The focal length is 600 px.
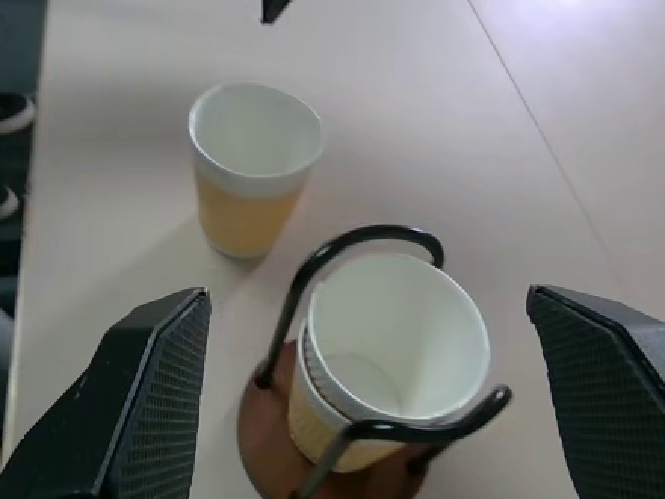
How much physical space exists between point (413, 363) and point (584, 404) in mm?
210

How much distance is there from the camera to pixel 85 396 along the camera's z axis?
0.068 meters

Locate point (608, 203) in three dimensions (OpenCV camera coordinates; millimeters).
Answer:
(220, -37, 485)

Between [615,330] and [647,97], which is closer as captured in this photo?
[615,330]

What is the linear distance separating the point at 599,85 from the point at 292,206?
0.386 m

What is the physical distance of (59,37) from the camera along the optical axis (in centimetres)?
43.5

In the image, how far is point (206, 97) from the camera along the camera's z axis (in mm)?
319

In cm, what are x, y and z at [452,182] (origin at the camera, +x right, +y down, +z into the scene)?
(9.0, -5.1, 45.4)

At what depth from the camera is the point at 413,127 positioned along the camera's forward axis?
47.7 cm

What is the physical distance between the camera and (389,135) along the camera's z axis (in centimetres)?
46.5

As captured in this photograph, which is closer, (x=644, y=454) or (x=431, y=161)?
(x=644, y=454)

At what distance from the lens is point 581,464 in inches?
3.45

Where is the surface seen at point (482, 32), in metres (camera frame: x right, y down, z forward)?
(0.145, -0.210, 0.580)

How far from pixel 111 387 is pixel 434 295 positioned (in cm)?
20.5

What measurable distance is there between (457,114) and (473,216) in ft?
0.356

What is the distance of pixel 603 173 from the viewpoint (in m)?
0.505

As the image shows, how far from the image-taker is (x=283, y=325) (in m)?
0.264

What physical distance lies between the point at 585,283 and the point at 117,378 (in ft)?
1.358

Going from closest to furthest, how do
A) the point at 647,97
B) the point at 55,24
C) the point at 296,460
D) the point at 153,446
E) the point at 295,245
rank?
the point at 153,446 → the point at 296,460 → the point at 295,245 → the point at 55,24 → the point at 647,97

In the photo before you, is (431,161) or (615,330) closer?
(615,330)

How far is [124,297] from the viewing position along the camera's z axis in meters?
0.338

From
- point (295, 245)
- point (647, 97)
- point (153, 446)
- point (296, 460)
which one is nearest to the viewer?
point (153, 446)

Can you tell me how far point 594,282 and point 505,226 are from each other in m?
0.073
